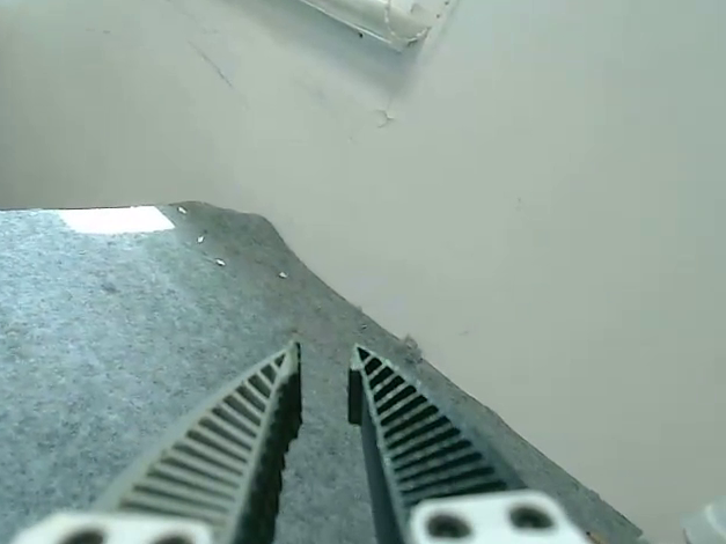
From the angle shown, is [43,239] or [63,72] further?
[63,72]

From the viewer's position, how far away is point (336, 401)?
0.415 metres

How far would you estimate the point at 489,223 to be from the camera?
0.491 m

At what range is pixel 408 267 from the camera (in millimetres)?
540

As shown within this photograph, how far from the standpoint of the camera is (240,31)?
61.0 cm

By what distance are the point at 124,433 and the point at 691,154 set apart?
443 mm

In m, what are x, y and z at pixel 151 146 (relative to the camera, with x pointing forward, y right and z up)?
(0.721, -0.291, 0.173)

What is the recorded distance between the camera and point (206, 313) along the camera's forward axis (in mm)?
442

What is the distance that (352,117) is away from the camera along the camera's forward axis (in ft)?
1.806

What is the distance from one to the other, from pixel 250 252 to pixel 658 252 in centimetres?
38.7

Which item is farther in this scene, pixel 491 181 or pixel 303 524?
pixel 491 181

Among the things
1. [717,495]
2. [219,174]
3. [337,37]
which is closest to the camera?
[717,495]

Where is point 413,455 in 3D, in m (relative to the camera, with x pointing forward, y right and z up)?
(0.092, 0.009, -0.032)

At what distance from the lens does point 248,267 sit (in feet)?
1.765

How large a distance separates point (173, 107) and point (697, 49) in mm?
582

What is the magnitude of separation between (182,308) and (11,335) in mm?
127

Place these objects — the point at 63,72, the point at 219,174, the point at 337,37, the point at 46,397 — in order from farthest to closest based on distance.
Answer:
the point at 63,72 → the point at 219,174 → the point at 337,37 → the point at 46,397

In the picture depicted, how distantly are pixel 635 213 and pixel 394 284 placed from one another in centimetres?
23.3

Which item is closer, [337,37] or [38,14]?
[337,37]

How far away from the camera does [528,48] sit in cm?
45.3

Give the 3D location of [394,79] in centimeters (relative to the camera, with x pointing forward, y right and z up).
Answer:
(52.0, 3.1, 19.1)

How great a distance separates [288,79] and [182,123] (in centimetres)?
18.2

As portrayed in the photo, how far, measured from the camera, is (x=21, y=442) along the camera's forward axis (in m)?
0.269
